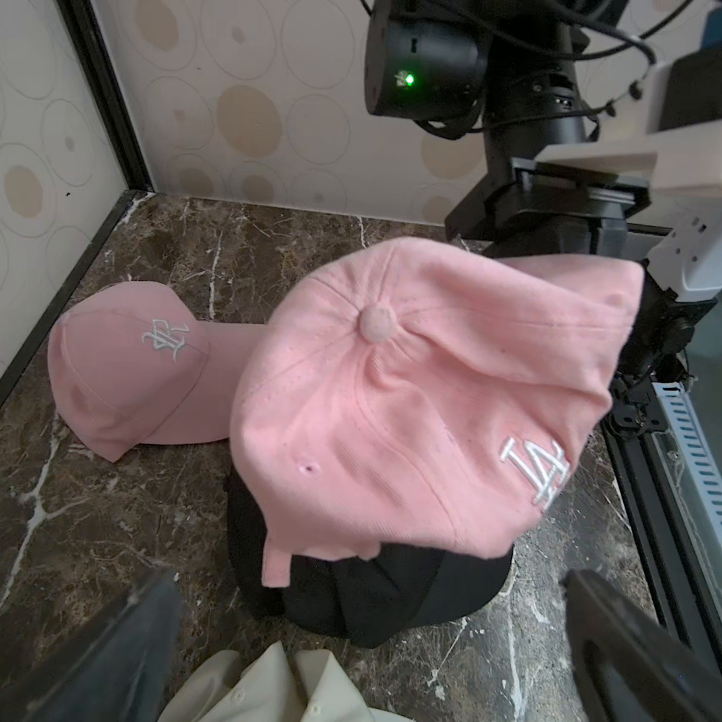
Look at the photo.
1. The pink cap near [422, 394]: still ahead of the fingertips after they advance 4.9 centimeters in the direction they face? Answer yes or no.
yes
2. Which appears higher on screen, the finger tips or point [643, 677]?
The finger tips are higher in the photo.
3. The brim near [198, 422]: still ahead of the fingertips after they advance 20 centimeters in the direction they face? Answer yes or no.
yes
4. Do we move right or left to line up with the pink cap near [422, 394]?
The pink cap near [422, 394]? right.
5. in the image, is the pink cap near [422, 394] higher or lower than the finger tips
The pink cap near [422, 394] is higher in the image.
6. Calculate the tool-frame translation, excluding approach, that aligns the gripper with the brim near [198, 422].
Go 7.3 inches to the left and 6.7 inches down.
